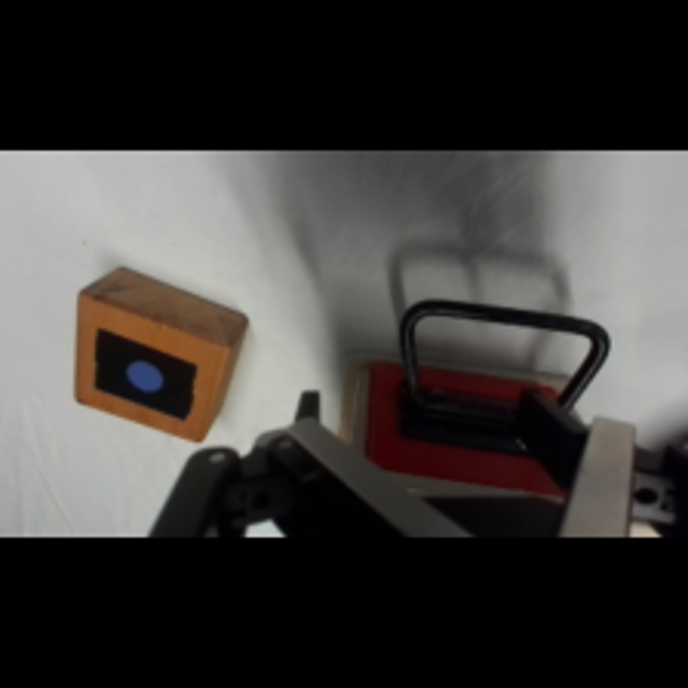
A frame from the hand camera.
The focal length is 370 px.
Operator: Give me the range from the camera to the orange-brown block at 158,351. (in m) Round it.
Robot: 0.22 meters
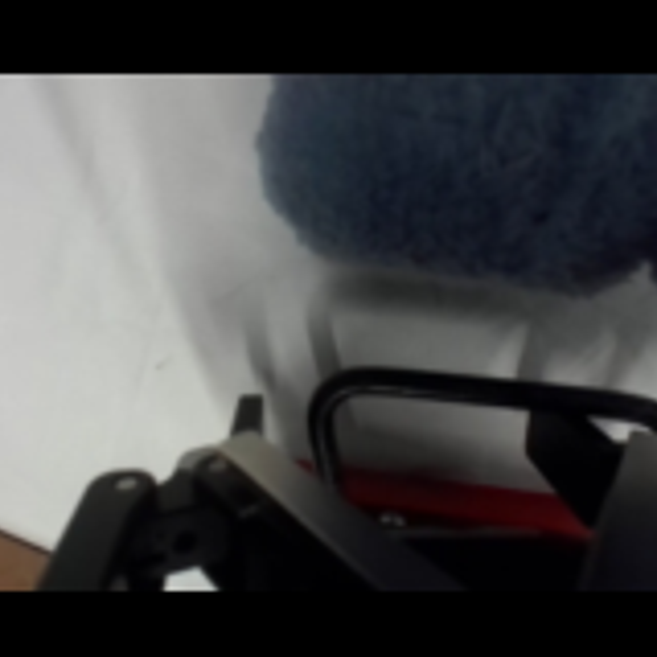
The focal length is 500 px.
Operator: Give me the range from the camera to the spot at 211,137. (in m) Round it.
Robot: 0.14 meters
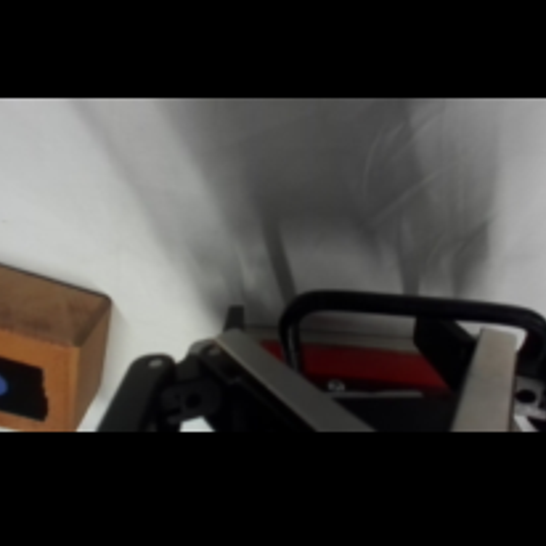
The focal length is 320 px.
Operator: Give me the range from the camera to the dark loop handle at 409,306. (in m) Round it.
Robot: 0.12 meters
